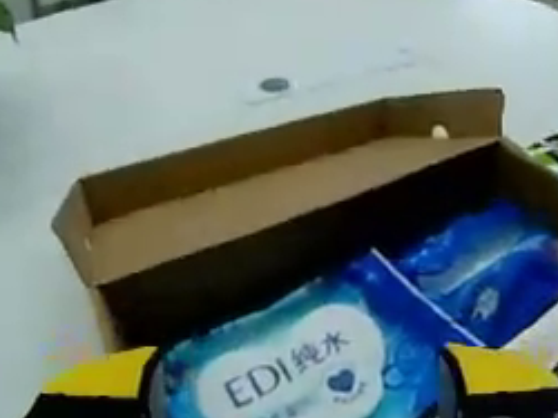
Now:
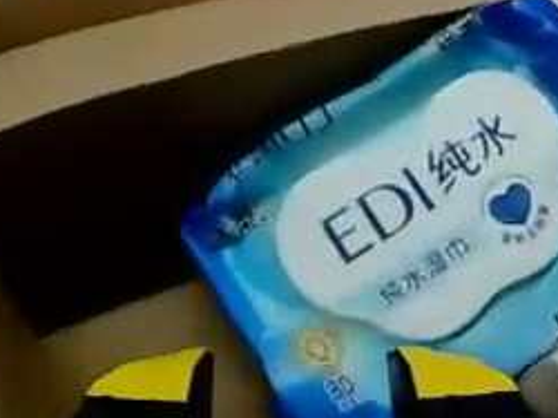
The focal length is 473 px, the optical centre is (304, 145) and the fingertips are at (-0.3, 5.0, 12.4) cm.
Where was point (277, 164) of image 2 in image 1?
[313, 294]
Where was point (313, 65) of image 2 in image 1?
[322, 226]
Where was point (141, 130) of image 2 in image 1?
[222, 271]
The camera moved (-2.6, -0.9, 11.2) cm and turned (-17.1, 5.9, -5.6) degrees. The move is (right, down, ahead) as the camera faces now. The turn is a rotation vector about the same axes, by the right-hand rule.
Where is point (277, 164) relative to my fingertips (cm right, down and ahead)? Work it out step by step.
In image 1: (313, 294)
Lens distortion: too large to triangulate
Estimated depth ~ 15.9 cm
Right of the camera = (x - centre x) * depth / focal length = (277 - 304) * 15.9 / 473 = -0.9 cm
Down from the camera = (y - centre y) * depth / focal length = (164 - 145) * 15.9 / 473 = 0.6 cm
Offset = (right, down, depth) - fingertips = (-0.9, 0.6, 15.9) - (-0.3, 5.0, 12.4) = (-0.6, -4.4, 3.5) cm
Would the fingertips close on that exact spot? no
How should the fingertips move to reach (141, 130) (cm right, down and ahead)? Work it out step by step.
In image 1: (222, 271)
Lens distortion: too large to triangulate
Estimated depth ~ 14.0 cm
Right of the camera ~ -5.0 cm
Down from the camera ~ -0.4 cm
Offset = (right, down, depth) - fingertips = (-5.0, -0.4, 14.0) - (-0.3, 5.0, 12.4) = (-4.7, -5.4, 1.6) cm
Would the fingertips close on that exact spot? no
